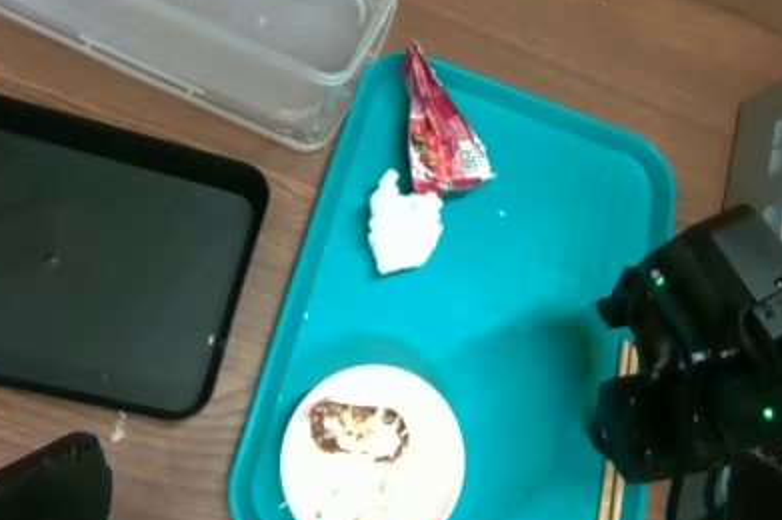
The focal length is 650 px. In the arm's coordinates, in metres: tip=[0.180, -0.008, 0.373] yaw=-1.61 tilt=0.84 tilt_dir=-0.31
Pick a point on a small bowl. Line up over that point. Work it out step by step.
Small bowl: at (383, 387)
Going straight down, the gripper lands at: (258, 469)
Gap right in the image ~ 0.082 m
Gap up in the image ~ 0.057 m
Image right, in the arm's axes = (cos(yaw), sin(yaw)) = (cos(-1.61), sin(-1.61)) = (-0.039, -0.999)
Image up, in the arm's axes = (-sin(yaw), cos(yaw)) = (0.999, -0.039)
Move = gap right * image right + gap up * image up = 0.082 * (-0.039, -0.999) + 0.057 * (0.999, -0.039) = (0.054, -0.084) m
Goal = tip + move = (0.180, -0.008) + (0.054, -0.084) = (0.234, -0.092) m
Distance to move = sqrt(0.054**2 + (-0.084)**2) = 0.100 m
Lined up before moving (within 0.02 m)? 0.100 >= 0.02, so no
